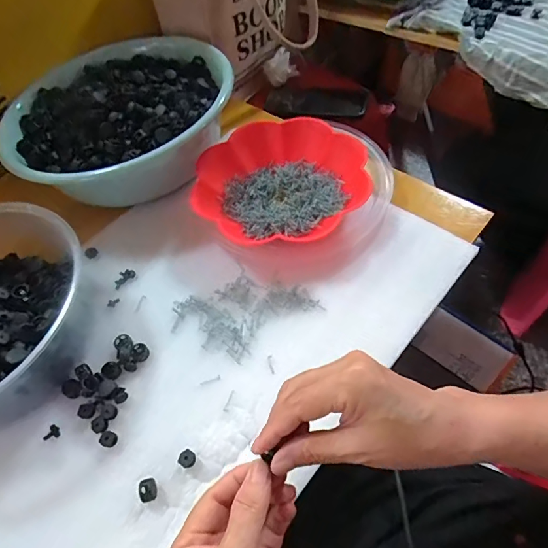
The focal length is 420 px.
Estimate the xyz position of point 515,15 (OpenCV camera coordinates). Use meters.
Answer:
(0.341, -0.365, 0.595)

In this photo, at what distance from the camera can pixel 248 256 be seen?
48.7cm

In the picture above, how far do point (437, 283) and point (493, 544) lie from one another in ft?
0.763

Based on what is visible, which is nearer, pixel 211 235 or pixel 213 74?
pixel 211 235

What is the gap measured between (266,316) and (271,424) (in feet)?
0.555

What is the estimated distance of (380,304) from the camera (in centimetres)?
44.0

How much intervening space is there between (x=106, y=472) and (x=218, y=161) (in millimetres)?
367

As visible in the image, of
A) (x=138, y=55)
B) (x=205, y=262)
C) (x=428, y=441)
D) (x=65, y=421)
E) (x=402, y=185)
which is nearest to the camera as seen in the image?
(x=428, y=441)

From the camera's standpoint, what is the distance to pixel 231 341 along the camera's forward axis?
431mm

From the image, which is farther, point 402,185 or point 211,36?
point 211,36

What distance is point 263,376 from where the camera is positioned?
409 millimetres

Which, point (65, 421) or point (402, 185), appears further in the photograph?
point (402, 185)

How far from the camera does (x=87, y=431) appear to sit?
40.1 cm

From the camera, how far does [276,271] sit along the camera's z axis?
47.0 cm

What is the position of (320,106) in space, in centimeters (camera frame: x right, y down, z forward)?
(8.5, -30.4, 76.6)

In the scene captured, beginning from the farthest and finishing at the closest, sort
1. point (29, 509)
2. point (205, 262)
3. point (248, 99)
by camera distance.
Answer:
point (248, 99), point (205, 262), point (29, 509)

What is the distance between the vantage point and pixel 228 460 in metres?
0.377

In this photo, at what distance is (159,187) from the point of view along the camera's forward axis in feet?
1.702

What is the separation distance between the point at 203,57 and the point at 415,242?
39.1 centimetres

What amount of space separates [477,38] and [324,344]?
0.486 meters

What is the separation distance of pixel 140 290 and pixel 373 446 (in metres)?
0.318

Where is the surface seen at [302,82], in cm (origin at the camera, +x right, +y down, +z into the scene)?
(5.0, -33.6, 73.8)

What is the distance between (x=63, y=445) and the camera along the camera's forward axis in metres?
0.397
